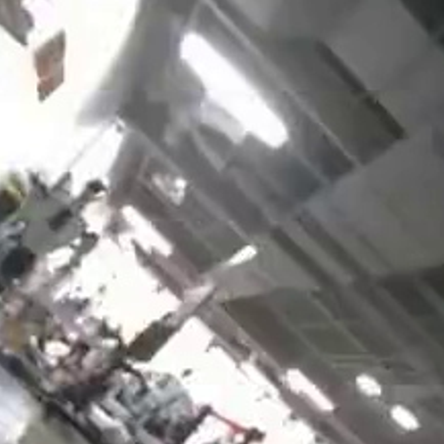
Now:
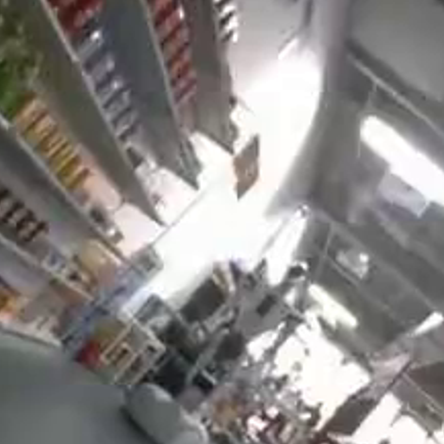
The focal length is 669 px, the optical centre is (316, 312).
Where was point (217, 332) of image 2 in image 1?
[3, 244]
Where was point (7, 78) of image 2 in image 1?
out of view
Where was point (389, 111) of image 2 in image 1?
[212, 30]
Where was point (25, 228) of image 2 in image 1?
out of view
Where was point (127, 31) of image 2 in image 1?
out of view
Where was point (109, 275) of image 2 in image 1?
out of view
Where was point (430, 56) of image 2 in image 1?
out of view
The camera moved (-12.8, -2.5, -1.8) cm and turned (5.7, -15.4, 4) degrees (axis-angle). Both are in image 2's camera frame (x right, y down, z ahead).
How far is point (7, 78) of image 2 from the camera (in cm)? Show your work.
Match in image 1: out of view, so can't triangulate
Depth by eye ≈ 194.0 cm
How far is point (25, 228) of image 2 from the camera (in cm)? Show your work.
Match in image 1: out of view, so can't triangulate
Depth by eye ≈ 275.4 cm
